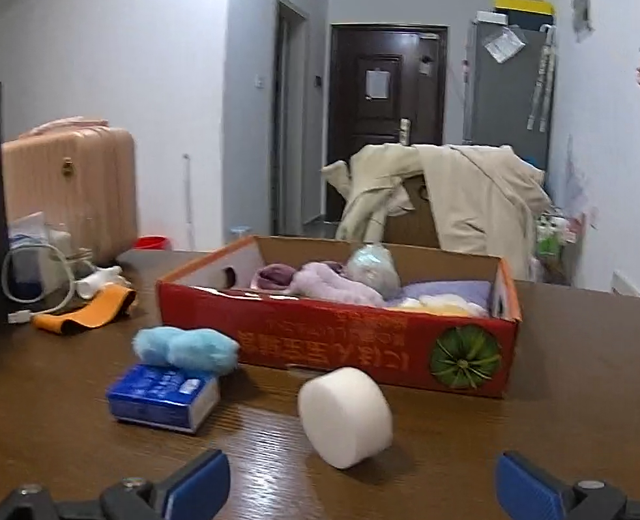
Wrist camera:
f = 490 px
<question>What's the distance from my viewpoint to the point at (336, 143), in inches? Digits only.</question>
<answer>190.9</answer>
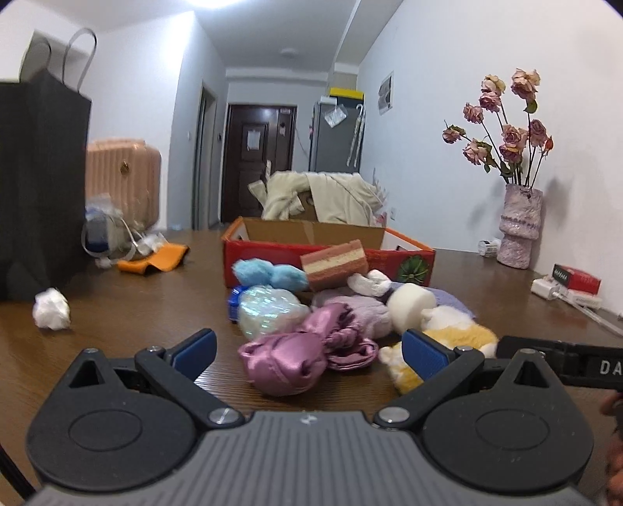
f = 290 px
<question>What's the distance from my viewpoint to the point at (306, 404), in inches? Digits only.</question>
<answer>7.9</answer>
